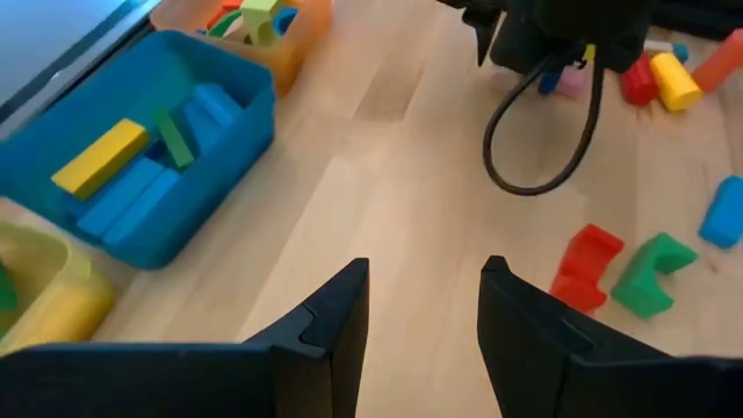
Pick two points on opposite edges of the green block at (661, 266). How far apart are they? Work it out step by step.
Real span ≈ 6.5 cm
Edges: (633, 311), (677, 241)
Apparent span = √((677 - 633)² + (311 - 241)²) = 83 px
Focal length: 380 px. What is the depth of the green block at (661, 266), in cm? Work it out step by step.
Depth = focal length × real span / apparent span = 380 × 6.5 / 83 = 29.8 cm
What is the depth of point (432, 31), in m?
0.453
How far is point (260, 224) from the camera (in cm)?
31.4
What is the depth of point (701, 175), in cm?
36.6
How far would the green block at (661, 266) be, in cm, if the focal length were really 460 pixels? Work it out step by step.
Depth = focal length × real span / apparent span = 460 × 6.5 / 83 = 36.0 cm
